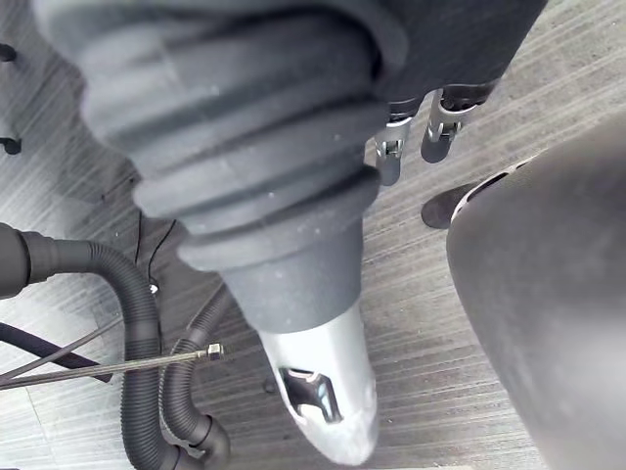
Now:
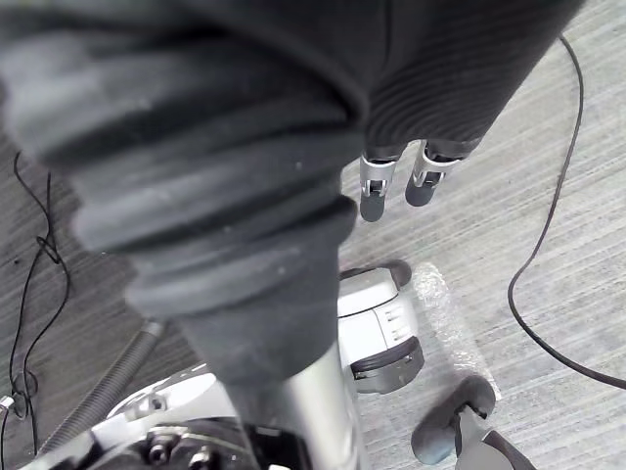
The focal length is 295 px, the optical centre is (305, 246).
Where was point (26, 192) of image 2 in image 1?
hidden
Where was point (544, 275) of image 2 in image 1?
out of view
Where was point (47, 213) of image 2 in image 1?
hidden
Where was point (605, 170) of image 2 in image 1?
out of view
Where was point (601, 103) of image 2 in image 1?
out of view
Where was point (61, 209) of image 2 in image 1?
hidden
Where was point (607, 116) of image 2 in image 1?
out of view
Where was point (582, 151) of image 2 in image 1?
out of view
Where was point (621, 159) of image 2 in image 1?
out of view
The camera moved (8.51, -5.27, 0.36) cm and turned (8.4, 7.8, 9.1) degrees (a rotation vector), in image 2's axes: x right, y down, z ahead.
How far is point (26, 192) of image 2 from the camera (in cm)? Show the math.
Same point in image 1: hidden, so can't triangulate
Estimated depth ≈ 80.8 cm
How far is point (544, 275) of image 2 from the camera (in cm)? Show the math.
Same point in image 1: out of view, so can't triangulate
Estimated depth ≈ 57.6 cm
